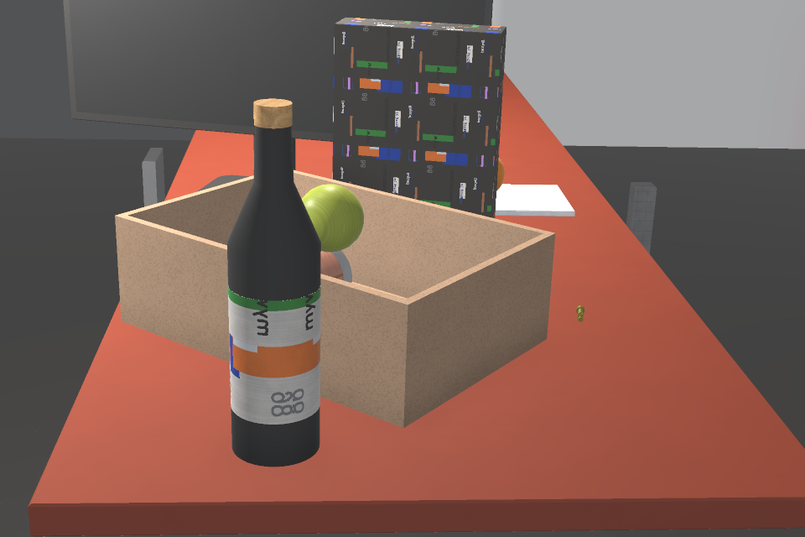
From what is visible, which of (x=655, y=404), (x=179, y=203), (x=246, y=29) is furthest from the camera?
(x=246, y=29)

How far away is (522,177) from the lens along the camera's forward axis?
1830 millimetres

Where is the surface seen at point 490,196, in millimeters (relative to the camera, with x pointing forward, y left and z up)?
(1327, -102, 83)

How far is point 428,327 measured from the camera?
1.02m

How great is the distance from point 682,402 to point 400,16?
0.69 metres

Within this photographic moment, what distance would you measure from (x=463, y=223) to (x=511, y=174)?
0.62 meters

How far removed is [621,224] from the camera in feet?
5.29

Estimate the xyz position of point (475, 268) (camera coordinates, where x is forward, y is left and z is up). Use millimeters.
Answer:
(1076, -69, 0)

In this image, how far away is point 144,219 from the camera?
3.993ft

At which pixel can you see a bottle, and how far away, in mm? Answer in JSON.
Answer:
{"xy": [274, 306], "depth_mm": 907}

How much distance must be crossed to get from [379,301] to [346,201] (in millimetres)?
230

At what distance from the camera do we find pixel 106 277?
3977 mm

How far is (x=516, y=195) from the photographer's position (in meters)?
1.49

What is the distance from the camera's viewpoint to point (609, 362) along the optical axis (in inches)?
46.19

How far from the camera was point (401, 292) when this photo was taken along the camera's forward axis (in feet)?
4.33

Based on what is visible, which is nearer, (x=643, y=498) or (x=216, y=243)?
(x=643, y=498)

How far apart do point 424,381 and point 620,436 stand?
182 millimetres

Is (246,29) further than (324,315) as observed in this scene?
Yes
